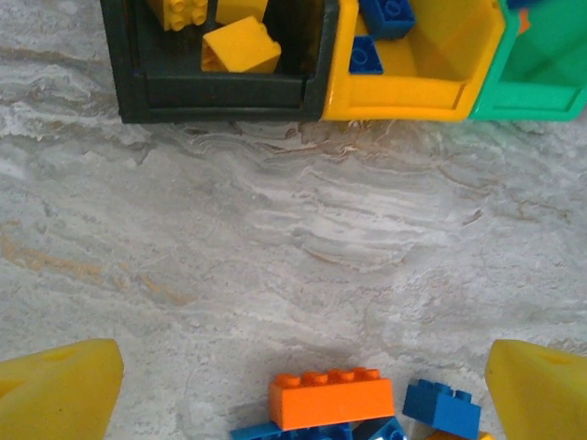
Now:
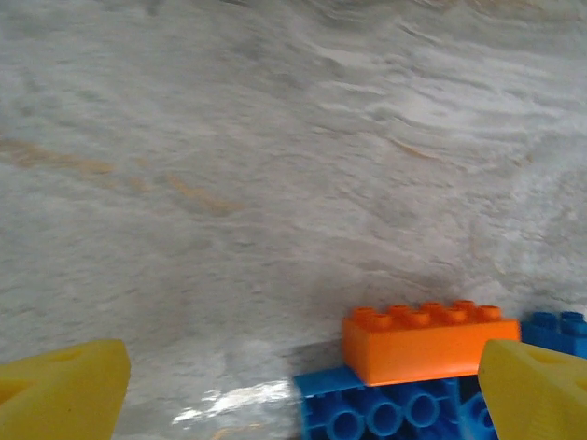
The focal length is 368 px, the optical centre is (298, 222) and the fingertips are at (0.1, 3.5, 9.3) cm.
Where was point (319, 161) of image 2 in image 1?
[253, 265]
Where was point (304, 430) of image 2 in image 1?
out of view
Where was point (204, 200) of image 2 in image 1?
[168, 293]
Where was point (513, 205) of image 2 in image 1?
[394, 295]
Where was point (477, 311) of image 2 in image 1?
[363, 373]
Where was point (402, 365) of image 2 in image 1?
[309, 413]
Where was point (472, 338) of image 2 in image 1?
[359, 392]
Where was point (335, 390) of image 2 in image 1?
[260, 436]
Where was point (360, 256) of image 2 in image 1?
[282, 335]
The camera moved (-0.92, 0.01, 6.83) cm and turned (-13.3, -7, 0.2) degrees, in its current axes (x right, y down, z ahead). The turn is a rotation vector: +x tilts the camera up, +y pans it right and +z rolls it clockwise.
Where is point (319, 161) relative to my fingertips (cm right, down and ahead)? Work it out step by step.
Match in image 1: (253, 265)
Lens distortion: small
With the camera's turn undone = (253, 265) rotated by (13.3, 7, -0.2) degrees = (298, 179)
Shift in x = 298 - 319 = -21 px
Pixels from centre = 298 - 298 = 0 px
Depth = (focal length * move right - pixels from centre * move ahead) / shift = (368 * (-0.92) - 0 * 6.83) / (-21) = (-338.56 - 0) / (-21) = -338.56 / (-21) = 16.1 cm
Right of the camera = (x - centre x) * depth / focal length = (319 - 298) * 16.1 / 368 = 0.9 cm
Down from the camera = (y - centre y) * depth / focal length = (161 - 222) * 16.1 / 368 = -2.7 cm
From the fingertips = (right, down, depth) - fingertips = (0.9, -2.7, 16.1) - (0.1, 3.5, 9.3) = (0.8, -6.2, 6.8) cm
Between the fingers? no
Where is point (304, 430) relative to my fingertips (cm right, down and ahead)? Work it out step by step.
Match in image 1: out of view, so can't triangulate
Estimated depth: about 13.7 cm
Right of the camera = (x - centre x) * depth / focal length = (304 - 298) * 13.7 / 368 = 0.2 cm
Down from the camera = (y - centre y) * depth / focal length = (430 - 222) * 13.7 / 368 = 7.7 cm
From the fingertips = (right, down, depth) - fingertips = (0.2, 7.7, 13.7) - (0.1, 3.5, 9.3) = (0.1, 4.2, 4.4) cm
Between the fingers? no
